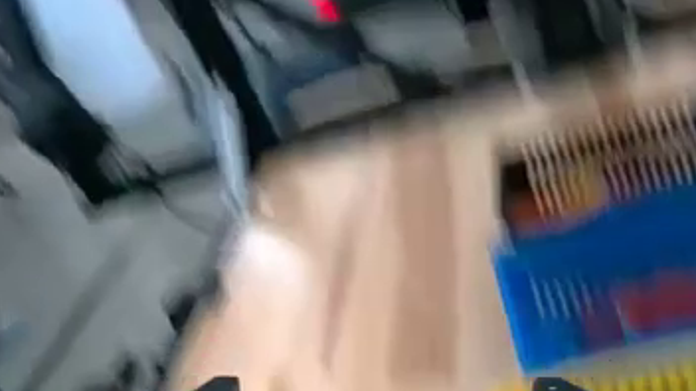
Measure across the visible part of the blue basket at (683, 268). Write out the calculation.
Actual span ≈ 7.6 cm
Opposite edges: (669, 193), (694, 325)
Span in pixels = √((694 - 669)² + (325 - 193)²) = 134 px
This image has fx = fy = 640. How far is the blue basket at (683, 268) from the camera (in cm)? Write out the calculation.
Depth = focal length × actual span / span in pixels = 640 × 7.6 / 134 = 36.3 cm
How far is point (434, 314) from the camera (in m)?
0.46
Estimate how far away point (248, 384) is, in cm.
47.3
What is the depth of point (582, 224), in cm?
37.5
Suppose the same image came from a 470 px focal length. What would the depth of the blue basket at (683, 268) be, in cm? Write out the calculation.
Depth = focal length × actual span / span in pixels = 470 × 7.6 / 134 = 26.7 cm
